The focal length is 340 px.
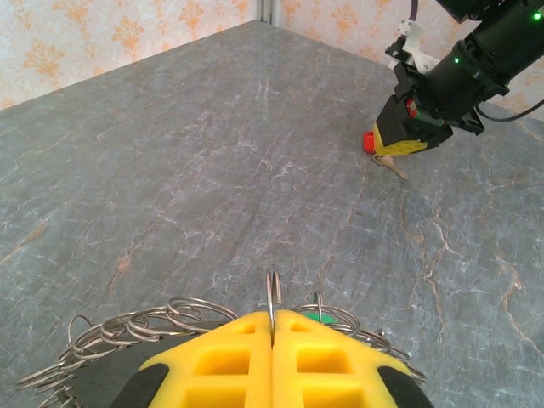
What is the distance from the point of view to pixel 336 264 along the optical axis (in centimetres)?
31.1

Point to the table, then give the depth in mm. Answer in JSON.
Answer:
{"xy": [212, 144], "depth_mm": 427}

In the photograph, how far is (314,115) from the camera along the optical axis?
48.6 centimetres

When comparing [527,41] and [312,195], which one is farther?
[312,195]

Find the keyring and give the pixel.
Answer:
[144,329]

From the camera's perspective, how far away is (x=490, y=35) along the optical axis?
0.275 metres

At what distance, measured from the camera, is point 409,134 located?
0.350 metres

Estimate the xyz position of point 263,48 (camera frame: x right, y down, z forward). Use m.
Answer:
(-0.008, -0.299, 0.639)

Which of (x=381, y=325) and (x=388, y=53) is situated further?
(x=388, y=53)

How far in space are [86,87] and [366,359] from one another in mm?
580

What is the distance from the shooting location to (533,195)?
1.270ft

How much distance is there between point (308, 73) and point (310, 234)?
0.352m

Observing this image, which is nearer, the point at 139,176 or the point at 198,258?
the point at 198,258

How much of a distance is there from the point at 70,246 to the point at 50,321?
74 mm

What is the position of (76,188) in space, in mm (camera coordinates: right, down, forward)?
(-210, -18, 364)

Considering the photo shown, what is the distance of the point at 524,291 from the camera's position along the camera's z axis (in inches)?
11.81

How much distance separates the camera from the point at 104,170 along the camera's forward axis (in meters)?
0.386

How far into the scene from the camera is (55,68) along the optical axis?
507 mm

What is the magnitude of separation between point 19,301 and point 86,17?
0.442 meters
